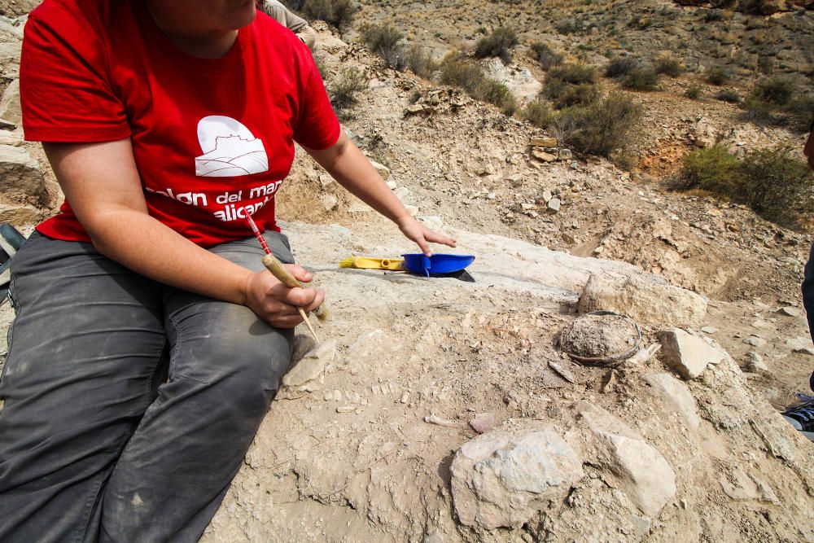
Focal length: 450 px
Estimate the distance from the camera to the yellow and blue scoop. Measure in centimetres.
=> 101.4
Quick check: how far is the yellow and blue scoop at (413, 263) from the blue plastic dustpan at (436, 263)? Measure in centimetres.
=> 5.3
